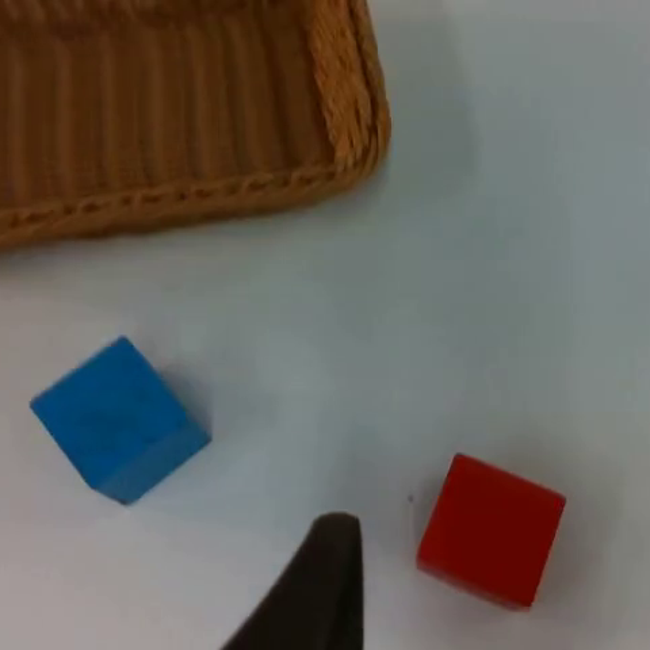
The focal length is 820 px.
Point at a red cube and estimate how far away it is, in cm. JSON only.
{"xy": [493, 530], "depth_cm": 32.3}
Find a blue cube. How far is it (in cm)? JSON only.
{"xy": [119, 419], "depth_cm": 34.8}
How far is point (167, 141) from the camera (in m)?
0.445
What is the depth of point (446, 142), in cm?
45.5
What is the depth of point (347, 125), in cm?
40.6
